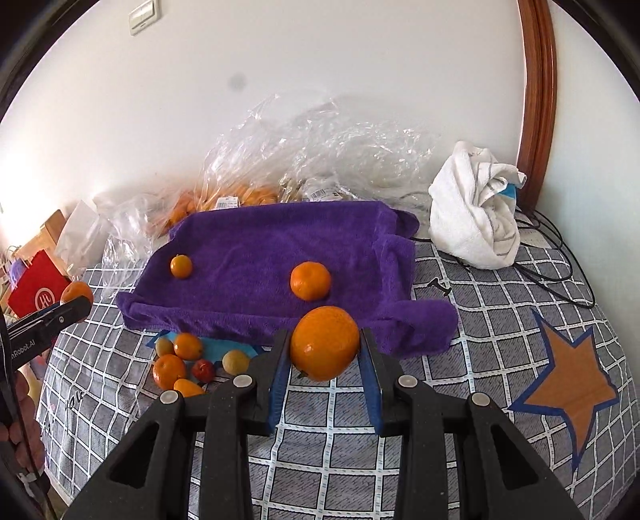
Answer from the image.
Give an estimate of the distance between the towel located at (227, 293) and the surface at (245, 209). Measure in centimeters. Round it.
15 cm
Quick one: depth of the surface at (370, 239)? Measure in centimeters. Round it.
33 cm
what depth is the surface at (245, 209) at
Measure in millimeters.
371 mm
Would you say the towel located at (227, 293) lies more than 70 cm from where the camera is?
no
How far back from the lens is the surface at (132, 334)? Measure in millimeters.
255 mm
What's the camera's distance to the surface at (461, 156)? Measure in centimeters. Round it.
30 cm
